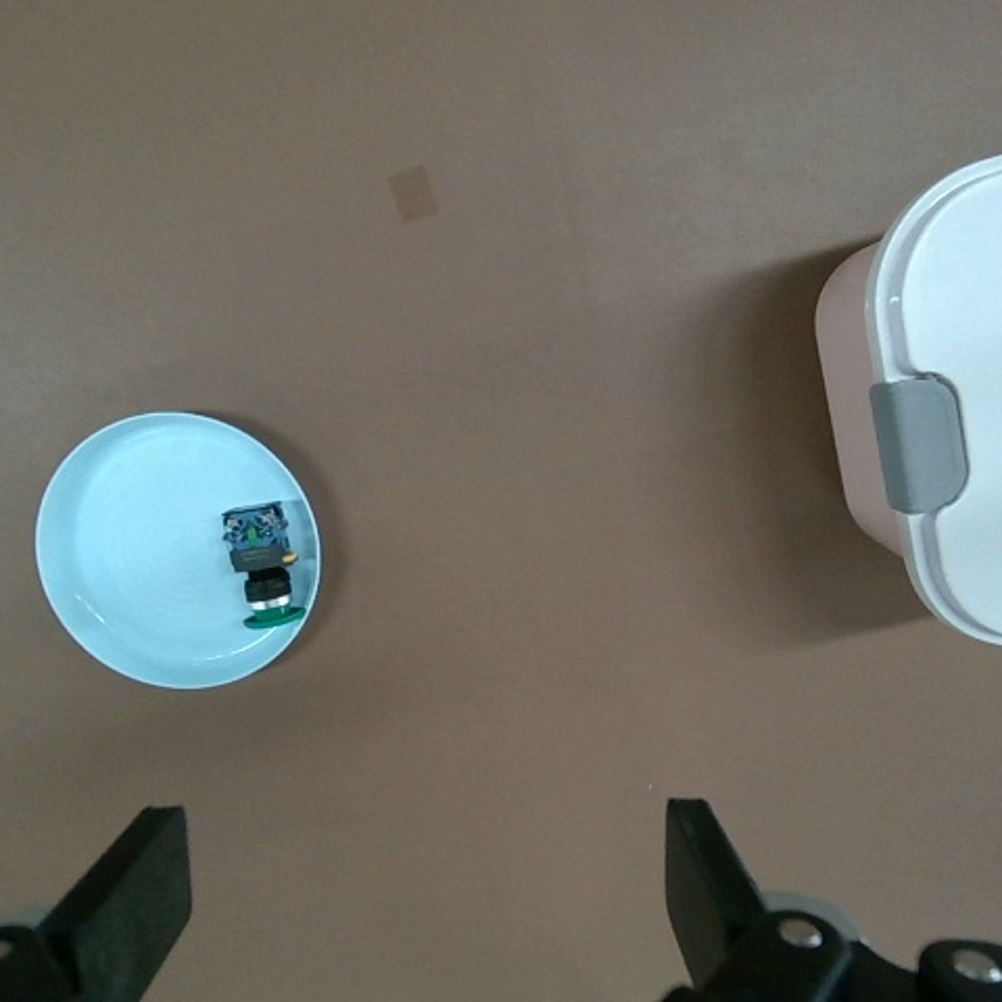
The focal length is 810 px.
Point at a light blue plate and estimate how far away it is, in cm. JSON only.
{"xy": [145, 589], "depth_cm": 54.4}
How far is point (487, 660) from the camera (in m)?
0.558
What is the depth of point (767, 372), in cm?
52.6
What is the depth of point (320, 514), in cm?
53.9
